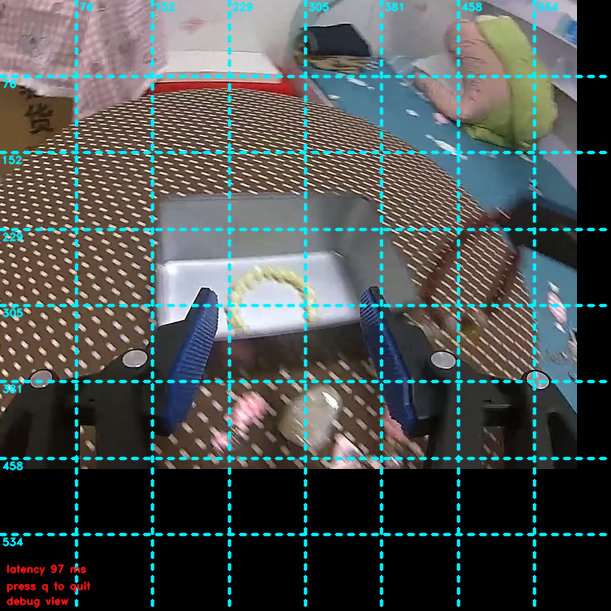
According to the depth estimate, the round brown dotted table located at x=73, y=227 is 9.8 in from the camera.
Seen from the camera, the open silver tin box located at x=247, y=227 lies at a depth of 9.2 in.
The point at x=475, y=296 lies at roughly 11.2 in from the camera.
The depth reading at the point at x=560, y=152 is 50.4 in.
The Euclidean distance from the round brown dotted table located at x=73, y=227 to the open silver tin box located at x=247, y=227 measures 6.2 in.
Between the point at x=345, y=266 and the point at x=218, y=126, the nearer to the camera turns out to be the point at x=345, y=266.
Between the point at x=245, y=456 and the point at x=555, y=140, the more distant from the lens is the point at x=555, y=140.
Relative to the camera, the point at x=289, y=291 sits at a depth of 9.9 in.
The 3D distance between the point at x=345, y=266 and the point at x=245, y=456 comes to 6.7 in.
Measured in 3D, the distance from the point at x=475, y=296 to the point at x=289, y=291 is 7.2 in.
